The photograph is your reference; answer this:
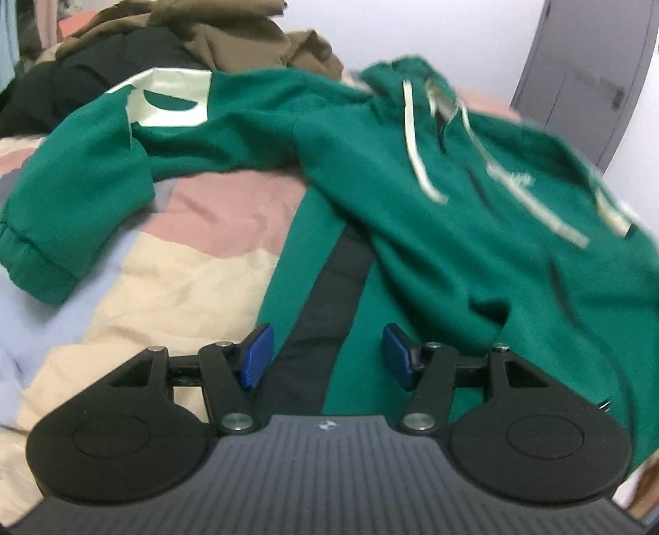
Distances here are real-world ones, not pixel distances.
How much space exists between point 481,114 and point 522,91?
1708mm

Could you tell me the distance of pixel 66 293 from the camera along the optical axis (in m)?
0.183

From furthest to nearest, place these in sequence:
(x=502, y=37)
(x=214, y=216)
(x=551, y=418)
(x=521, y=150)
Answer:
(x=502, y=37)
(x=521, y=150)
(x=214, y=216)
(x=551, y=418)

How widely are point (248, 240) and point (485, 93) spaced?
2.114 metres

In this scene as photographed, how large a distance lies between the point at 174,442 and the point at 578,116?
1.974 meters

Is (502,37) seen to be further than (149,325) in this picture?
Yes

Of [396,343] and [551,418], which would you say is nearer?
[551,418]

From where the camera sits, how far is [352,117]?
35.6cm

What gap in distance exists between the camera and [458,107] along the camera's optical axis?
455mm

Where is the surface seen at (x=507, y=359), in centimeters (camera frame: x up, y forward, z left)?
(-3.0, 8.8, -5.8)

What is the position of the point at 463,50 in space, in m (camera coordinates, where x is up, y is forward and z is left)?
(1.354, 1.434, -0.802)

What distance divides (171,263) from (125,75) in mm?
330

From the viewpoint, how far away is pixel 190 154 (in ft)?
1.019

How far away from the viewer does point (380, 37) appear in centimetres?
137.8

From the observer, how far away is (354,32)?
1.346 meters

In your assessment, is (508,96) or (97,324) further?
(508,96)

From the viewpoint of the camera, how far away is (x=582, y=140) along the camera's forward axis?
1156mm

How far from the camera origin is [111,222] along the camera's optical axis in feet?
0.719

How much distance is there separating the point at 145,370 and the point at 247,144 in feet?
0.966

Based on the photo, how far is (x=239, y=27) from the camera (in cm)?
41.0

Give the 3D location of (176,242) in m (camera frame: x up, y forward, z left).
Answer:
(0.024, 0.247, 0.136)

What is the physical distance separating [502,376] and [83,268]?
28.6 centimetres

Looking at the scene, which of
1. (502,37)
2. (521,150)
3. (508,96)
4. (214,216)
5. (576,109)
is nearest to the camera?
(214,216)
